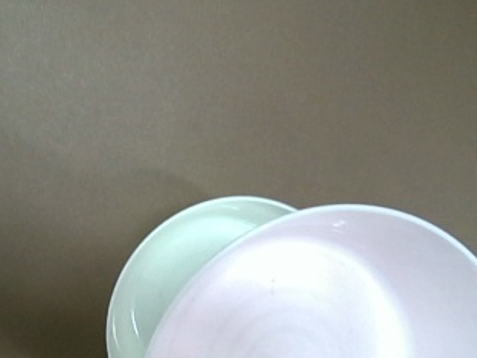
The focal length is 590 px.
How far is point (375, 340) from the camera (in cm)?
19.5
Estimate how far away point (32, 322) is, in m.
0.291
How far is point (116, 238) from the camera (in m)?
0.294
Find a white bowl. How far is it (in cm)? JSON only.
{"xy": [154, 285], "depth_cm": 28.6}
